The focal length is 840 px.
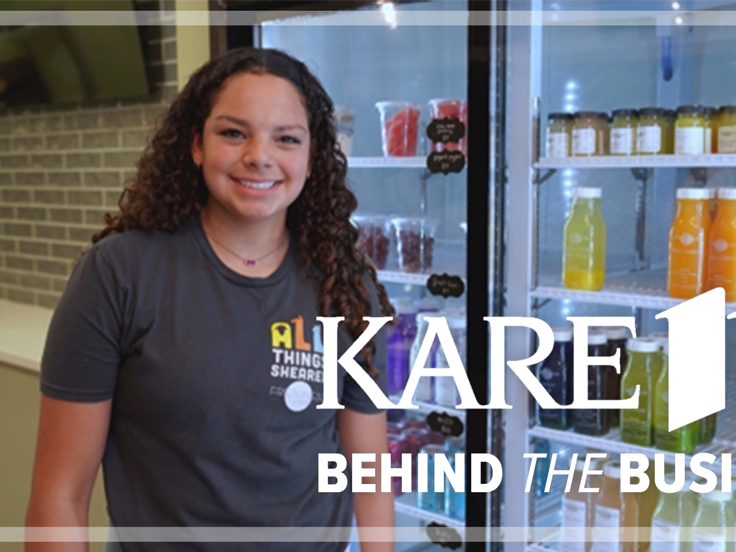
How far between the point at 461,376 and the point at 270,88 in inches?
39.9

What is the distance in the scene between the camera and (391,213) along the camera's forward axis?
279cm

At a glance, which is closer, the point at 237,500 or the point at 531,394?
the point at 237,500

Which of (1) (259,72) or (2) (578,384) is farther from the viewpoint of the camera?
(2) (578,384)

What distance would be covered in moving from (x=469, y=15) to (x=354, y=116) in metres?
0.76

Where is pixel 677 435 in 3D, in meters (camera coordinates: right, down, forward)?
(0.78, 0.40, 2.06)

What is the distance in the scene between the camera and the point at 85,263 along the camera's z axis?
1504mm

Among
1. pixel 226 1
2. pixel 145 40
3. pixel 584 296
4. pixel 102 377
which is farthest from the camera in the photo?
pixel 145 40

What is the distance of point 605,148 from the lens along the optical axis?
217 cm

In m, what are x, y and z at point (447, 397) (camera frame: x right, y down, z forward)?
(0.23, 0.36, 2.45)

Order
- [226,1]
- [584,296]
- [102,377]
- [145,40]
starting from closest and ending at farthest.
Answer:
[102,377]
[584,296]
[226,1]
[145,40]

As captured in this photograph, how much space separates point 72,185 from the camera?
12.3ft

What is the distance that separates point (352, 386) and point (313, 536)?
0.99 ft

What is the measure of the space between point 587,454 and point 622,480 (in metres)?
0.20

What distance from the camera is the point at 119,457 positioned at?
1581 millimetres

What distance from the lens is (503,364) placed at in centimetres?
221

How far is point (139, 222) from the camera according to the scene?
1580mm

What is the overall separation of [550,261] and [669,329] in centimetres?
55

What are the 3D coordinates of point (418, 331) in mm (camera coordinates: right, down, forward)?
(157, 172, 2570)

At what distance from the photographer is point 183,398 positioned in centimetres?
151

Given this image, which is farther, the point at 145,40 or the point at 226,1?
the point at 145,40

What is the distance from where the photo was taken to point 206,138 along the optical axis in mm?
1591

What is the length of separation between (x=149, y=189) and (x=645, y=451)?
133 centimetres
